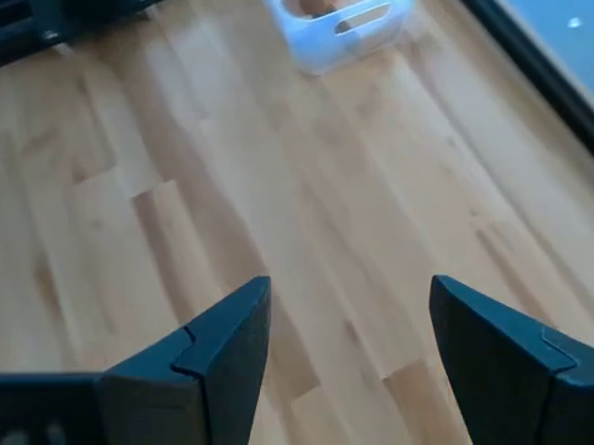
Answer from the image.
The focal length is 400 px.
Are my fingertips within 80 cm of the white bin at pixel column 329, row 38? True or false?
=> true
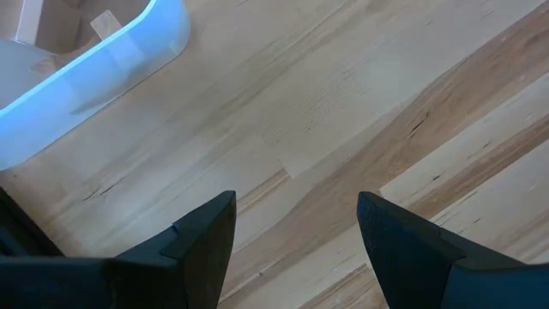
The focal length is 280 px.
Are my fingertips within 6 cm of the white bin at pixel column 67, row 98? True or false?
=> false
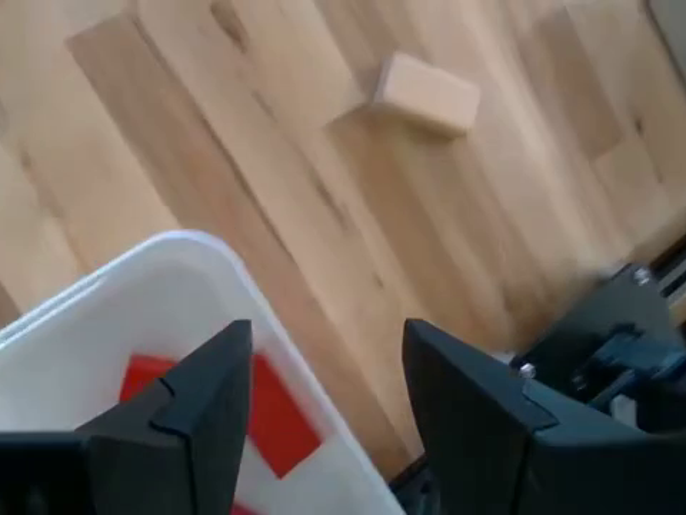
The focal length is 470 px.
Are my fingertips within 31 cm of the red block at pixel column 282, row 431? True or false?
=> true
